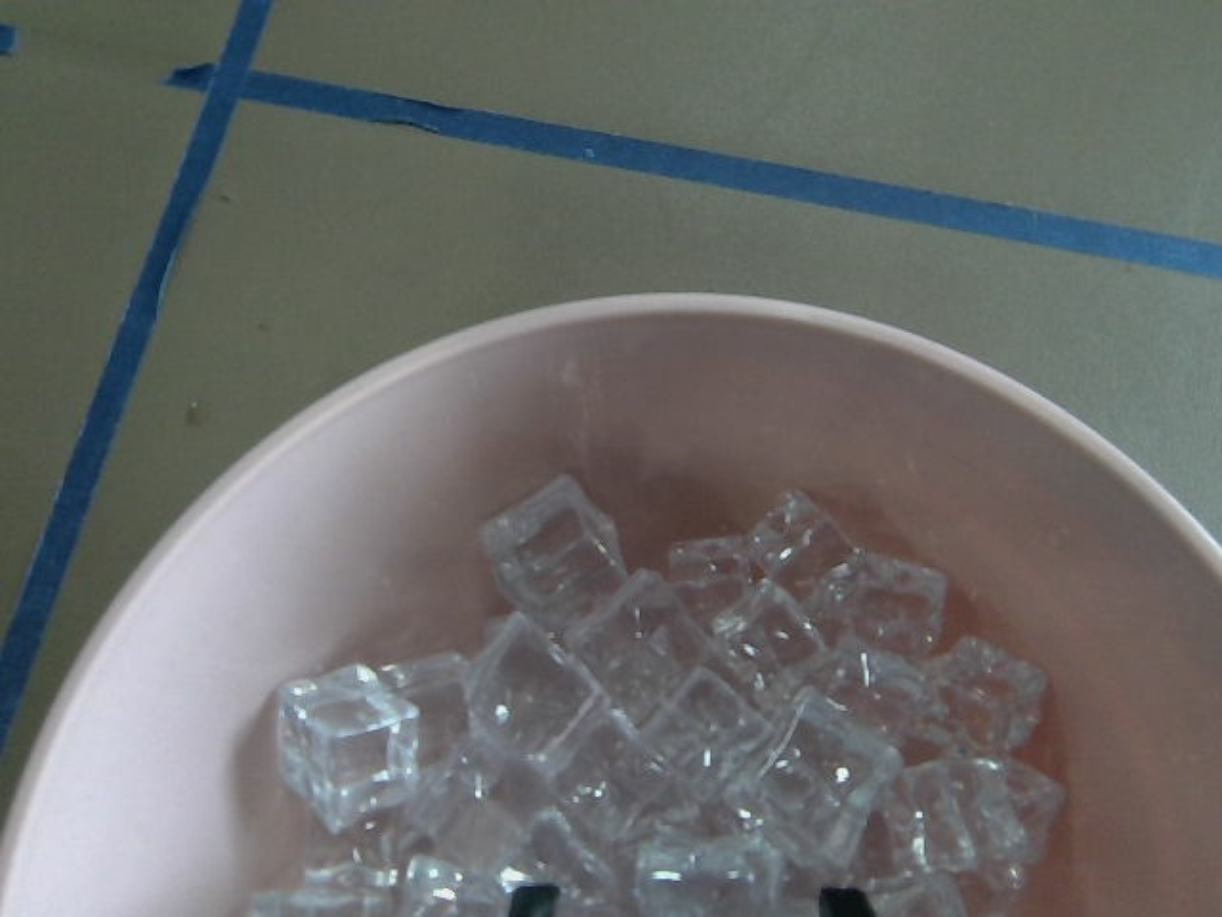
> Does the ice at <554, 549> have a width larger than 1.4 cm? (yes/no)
yes
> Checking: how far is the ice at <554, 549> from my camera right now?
19.3 cm
